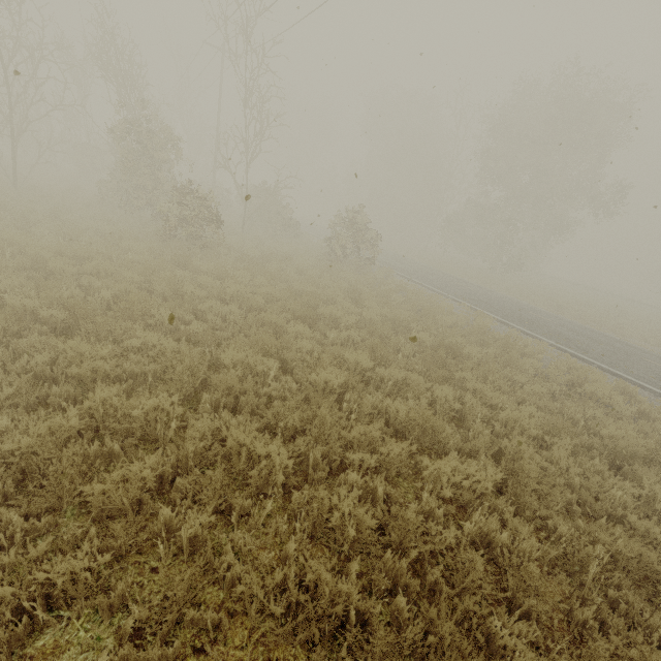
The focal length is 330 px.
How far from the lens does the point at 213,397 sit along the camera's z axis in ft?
16.0

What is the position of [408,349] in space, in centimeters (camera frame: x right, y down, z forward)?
(203, 50, 860)

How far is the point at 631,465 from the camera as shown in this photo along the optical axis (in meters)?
6.04

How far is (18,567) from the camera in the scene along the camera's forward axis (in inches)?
110

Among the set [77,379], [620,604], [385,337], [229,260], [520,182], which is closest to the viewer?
[620,604]

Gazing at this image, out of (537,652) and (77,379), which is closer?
(537,652)

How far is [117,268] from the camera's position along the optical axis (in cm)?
936

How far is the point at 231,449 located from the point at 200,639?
1735mm

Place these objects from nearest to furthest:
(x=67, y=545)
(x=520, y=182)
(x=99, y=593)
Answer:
1. (x=99, y=593)
2. (x=67, y=545)
3. (x=520, y=182)

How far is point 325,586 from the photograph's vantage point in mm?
2764

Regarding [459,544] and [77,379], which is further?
[77,379]

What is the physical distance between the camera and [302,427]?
4.93 metres

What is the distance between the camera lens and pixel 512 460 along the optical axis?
17.5 ft

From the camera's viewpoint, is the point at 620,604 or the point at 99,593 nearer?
the point at 99,593

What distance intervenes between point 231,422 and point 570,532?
15.1 ft

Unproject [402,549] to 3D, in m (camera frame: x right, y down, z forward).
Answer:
(0.79, 2.42, 3.65)

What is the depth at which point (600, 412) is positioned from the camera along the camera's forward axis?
24.9 ft

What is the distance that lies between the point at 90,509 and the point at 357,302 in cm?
905

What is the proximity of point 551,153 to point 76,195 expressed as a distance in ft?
106

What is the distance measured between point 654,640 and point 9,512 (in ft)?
20.8
